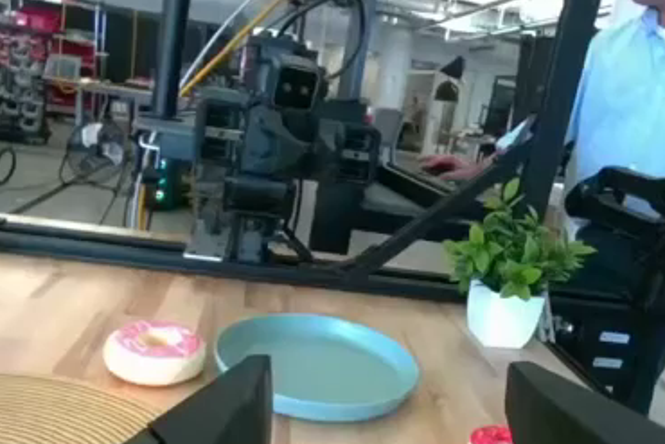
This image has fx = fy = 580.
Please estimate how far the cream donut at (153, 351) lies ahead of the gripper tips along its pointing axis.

Something like 296 millimeters.

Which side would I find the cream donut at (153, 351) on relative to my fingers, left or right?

Left!

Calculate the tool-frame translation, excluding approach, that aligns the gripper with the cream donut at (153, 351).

It's 155 millimeters to the left and 142 millimeters down.

